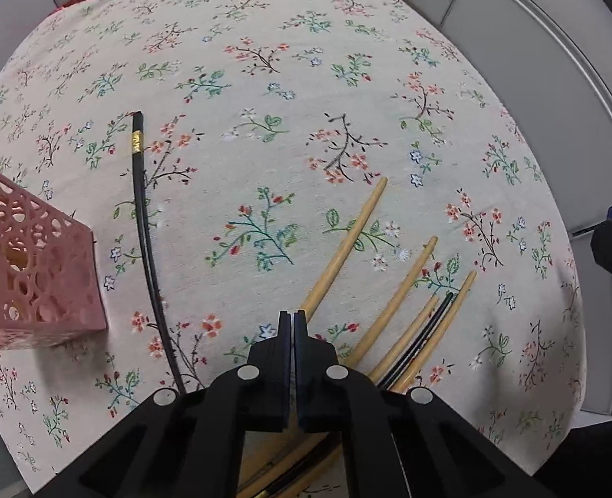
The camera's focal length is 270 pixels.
1. Can you tell me whether point x=345, y=140 or point x=65, y=235 is closer to the camera?
(A) point x=65, y=235
(B) point x=345, y=140
A
2. What's the distance to point x=141, y=77 from the camera position?
(A) 341 millimetres
(B) 159 millimetres
(C) 34 millimetres
(D) 74 millimetres
B
3. I want to know how far point x=234, y=198 is from the camera.
(A) 295 millimetres
(B) 144 millimetres
B
4. Give me the depth of point x=278, y=33.
(A) 179 millimetres
(B) 383 millimetres
A
5. what is distance of point x=395, y=265 to the camera
(A) 142 millimetres
(B) 75 millimetres
(C) 271 millimetres
(D) 39 millimetres
A
